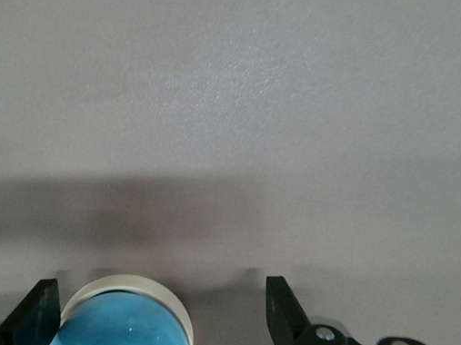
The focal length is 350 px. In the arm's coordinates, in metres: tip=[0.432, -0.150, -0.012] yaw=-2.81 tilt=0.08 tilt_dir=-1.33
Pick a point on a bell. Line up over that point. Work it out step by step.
Bell: pixel (125, 337)
Going straight down, the gripper lands at: (162, 284)
Offset right in the picture ≈ -0.013 m
Offset up in the picture ≈ -0.008 m
Picture right, in the arm's axes = (cos(yaw), sin(yaw)) = (cos(-2.81), sin(-2.81)) = (-0.946, -0.326)
Picture up, in the arm's axes = (-sin(yaw), cos(yaw)) = (0.326, -0.946)
Move = offset right × picture right + offset up × picture up = -0.013 × (-0.946, -0.326) + (-0.008) × (0.326, -0.946) = (0.010, 0.012) m
Target = tip + move = (0.432, -0.150) + (0.010, 0.012) = (0.442, -0.138) m
Distance to move = √(0.010² + 0.012²) = 0.016 m
Already lined up (within 0.02 m)? 0.016 < 0.02, so yes
